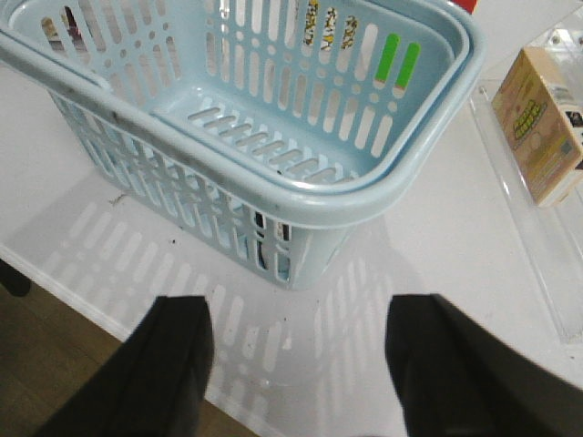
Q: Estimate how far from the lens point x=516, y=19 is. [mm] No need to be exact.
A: around 662 mm
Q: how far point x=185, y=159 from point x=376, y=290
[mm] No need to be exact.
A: around 231 mm
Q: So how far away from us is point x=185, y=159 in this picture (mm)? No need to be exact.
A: around 243 mm
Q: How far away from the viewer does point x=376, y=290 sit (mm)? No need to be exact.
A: around 401 mm
